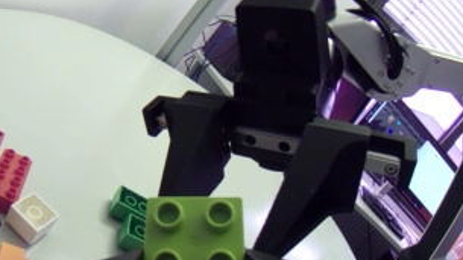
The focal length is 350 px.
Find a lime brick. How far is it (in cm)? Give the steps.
Pixel: (193, 236)
Endpoints: (143, 250), (243, 250)
Apparent size = 243 - 143 = 100 px
Real size ~ 3.1 cm
Depth = focal length * real size / apparent size = 350 * 3.1 / 100 = 10.8 cm
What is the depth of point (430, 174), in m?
1.583
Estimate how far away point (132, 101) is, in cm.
62.1
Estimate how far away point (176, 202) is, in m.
0.111
